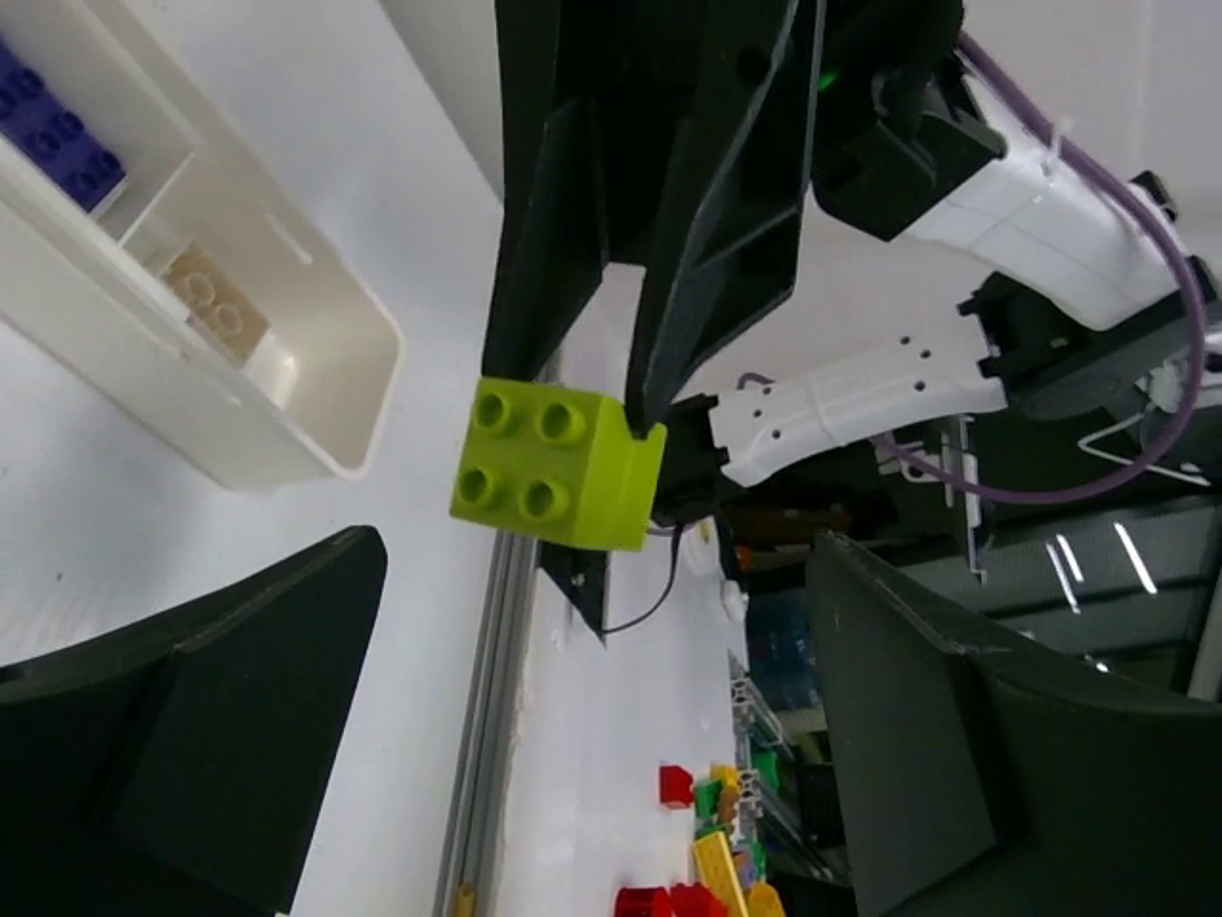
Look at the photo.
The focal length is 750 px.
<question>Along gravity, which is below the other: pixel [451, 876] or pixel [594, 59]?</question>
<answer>pixel [451, 876]</answer>
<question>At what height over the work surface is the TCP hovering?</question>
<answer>approx. 7.8 inches</answer>
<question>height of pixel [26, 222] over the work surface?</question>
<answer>approx. 1.9 inches</answer>
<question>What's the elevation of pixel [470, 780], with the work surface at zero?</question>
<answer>approx. 0.0 inches</answer>
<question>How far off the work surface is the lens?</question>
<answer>approx. 10.1 inches</answer>
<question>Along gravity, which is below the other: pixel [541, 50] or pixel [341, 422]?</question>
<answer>pixel [341, 422]</answer>
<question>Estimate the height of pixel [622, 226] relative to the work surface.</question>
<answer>approx. 8.1 inches</answer>
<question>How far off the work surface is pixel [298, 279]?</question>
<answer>approx. 1.5 inches</answer>
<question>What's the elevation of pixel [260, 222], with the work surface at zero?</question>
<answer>approx. 1.7 inches</answer>
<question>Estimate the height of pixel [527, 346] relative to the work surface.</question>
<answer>approx. 7.3 inches</answer>
